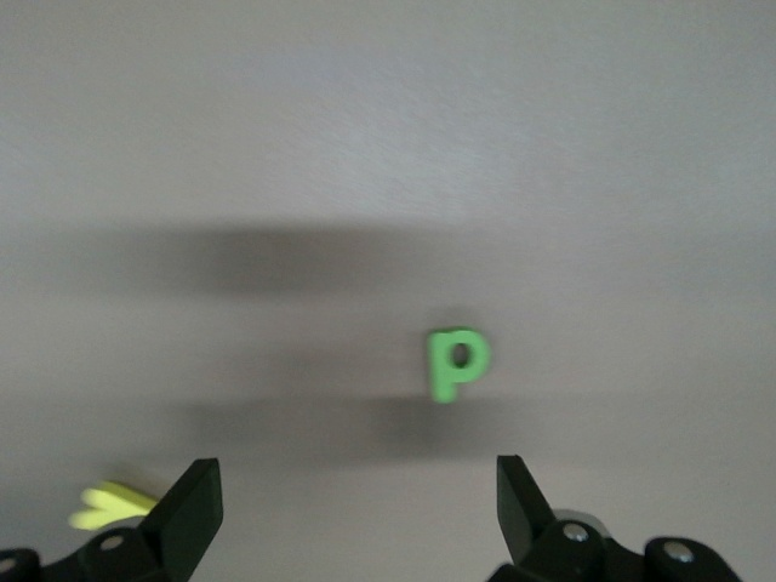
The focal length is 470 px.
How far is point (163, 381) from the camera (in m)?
0.193
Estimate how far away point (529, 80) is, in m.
0.179
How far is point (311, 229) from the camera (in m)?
0.186
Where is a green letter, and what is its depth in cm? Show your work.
Pixel: (449, 372)
Opposite edges: (429, 366), (486, 366)
Size in the image = 486 − 429 = 57 px
Real size ≈ 2.4 cm
Distance from the camera = focal length × real size / size in the image = 470 × 2.4 / 57 = 19.8 cm
